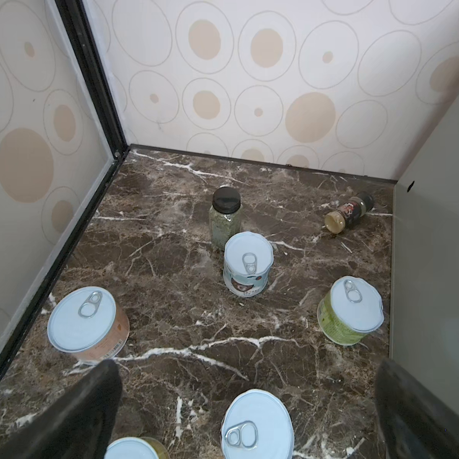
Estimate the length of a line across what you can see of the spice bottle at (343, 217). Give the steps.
Real size ≈ 10.9 cm
Edges: (327, 228), (372, 199)
Size in the image = √((372 - 327)² + (228 - 199)²) = 54 px
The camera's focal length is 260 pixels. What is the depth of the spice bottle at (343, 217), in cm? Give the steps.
Distance = focal length × real size / size in the image = 260 × 10.9 / 54 = 52.5 cm
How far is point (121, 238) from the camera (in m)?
0.452
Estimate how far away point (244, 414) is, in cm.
27.2
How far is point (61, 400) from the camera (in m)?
0.073
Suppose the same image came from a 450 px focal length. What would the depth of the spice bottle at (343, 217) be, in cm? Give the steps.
Distance = focal length × real size / size in the image = 450 × 10.9 / 54 = 90.8 cm
